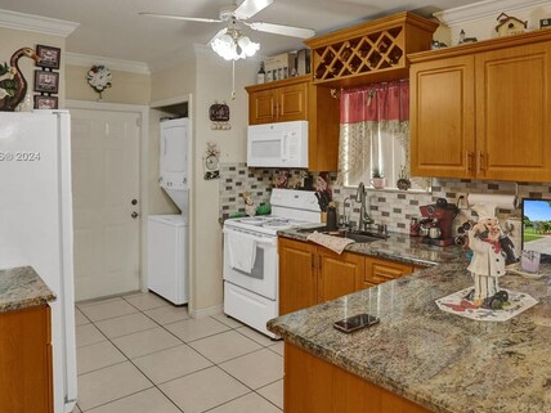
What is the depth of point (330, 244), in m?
3.131
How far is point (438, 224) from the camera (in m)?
3.033
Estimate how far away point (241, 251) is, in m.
3.832
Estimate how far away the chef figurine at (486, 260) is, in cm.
173.9
